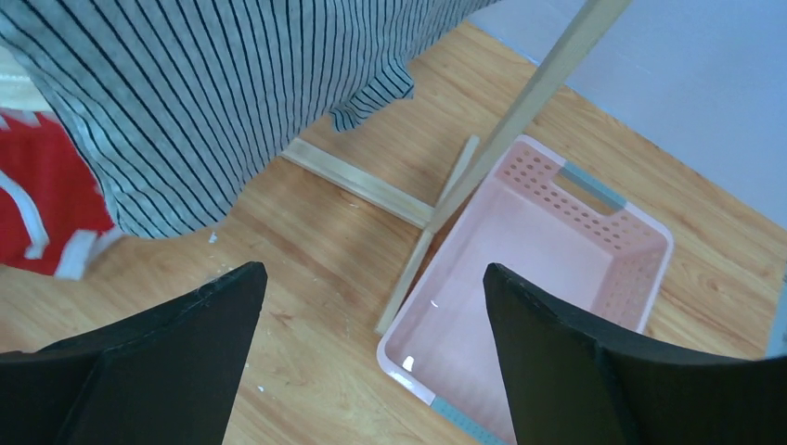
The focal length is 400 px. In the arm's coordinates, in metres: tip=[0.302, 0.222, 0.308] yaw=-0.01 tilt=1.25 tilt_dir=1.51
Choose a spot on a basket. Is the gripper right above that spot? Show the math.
Basket: at (595, 217)
Going straight down, the gripper lands at: (340, 341)
Gap right in the picture ≈ 0.291 m
Gap up in the picture ≈ 0.142 m
Picture right, in the arm's axes = (cos(yaw), sin(yaw)) = (cos(-0.01), sin(-0.01)) = (1.000, -0.010)
Picture up, in the arm's axes = (-sin(yaw), cos(yaw)) = (0.010, 1.000)
Move = gap right × picture right + gap up × picture up = 0.291 × (1.000, -0.010) + 0.142 × (0.010, 1.000) = (0.292, 0.139) m
Target = tip + move = (0.302, 0.222) + (0.292, 0.139) = (0.594, 0.361) m
Distance to move = √(0.292² + 0.139²) = 0.323 m
Lined up (within 0.02 m)? 0.323 ≥ 0.02, so no
